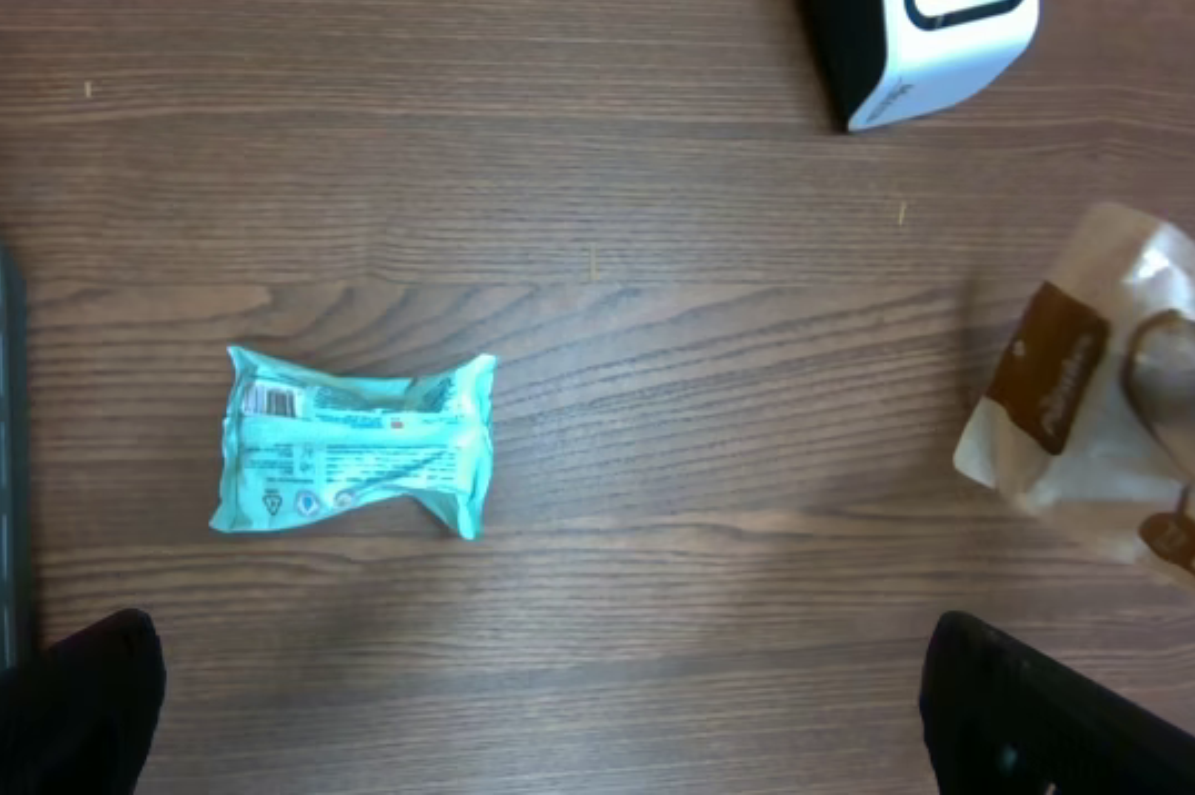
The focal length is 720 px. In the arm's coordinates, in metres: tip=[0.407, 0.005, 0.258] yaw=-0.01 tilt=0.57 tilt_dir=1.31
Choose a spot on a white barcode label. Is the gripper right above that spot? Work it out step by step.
White barcode label: pixel (269, 398)
Going straight down, the gripper lands at: (445, 521)
Offset right in the image: about -0.081 m
Offset up in the image: about 0.054 m
Image right, in the arm's axes = (cos(yaw), sin(yaw)) = (cos(-0.01), sin(-0.01)) = (1.000, -0.010)
Image up, in the arm's axes = (-sin(yaw), cos(yaw)) = (0.010, 1.000)
Move = offset right * image right + offset up * image up = -0.081 * (1.000, -0.010) + 0.054 * (0.010, 1.000) = (-0.080, 0.055) m
Target = tip + move = (0.407, 0.005) + (-0.080, 0.055) = (0.327, 0.060) m
Distance to move = sqrt((-0.080)^2 + 0.055^2) = 0.097 m
Lined up (within 0.02 m)? 0.097 >= 0.02, so no
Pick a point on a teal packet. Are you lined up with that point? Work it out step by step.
Teal packet: pixel (338, 443)
Going straight down, the gripper lands at: (445, 521)
Offset right in the image: about -0.048 m
Offset up in the image: about 0.035 m
Image right, in the arm's axes = (cos(yaw), sin(yaw)) = (cos(-0.01), sin(-0.01)) = (1.000, -0.010)
Image up, in the arm's axes = (-sin(yaw), cos(yaw)) = (0.010, 1.000)
Move = offset right * image right + offset up * image up = -0.048 * (1.000, -0.010) + 0.035 * (0.010, 1.000) = (-0.048, 0.035) m
Target = tip + move = (0.407, 0.005) + (-0.048, 0.035) = (0.359, 0.040) m
Distance to move = sqrt((-0.048)^2 + 0.035^2) = 0.059 m
Lined up (within 0.02 m)? 0.059 >= 0.02, so no
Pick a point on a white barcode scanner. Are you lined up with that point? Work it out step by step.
White barcode scanner: pixel (916, 49)
Going straight down, the gripper lands at: (445, 521)
Offset right in the image: about 0.219 m
Offset up in the image: about 0.229 m
Image right, in the arm's axes = (cos(yaw), sin(yaw)) = (cos(-0.01), sin(-0.01)) = (1.000, -0.010)
Image up, in the arm's axes = (-sin(yaw), cos(yaw)) = (0.010, 1.000)
Move = offset right * image right + offset up * image up = 0.219 * (1.000, -0.010) + 0.229 * (0.010, 1.000) = (0.221, 0.227) m
Target = tip + move = (0.407, 0.005) + (0.221, 0.227) = (0.628, 0.232) m
Distance to move = sqrt(0.221^2 + 0.227^2) = 0.317 m
Lined up (within 0.02 m)? 0.317 >= 0.02, so no
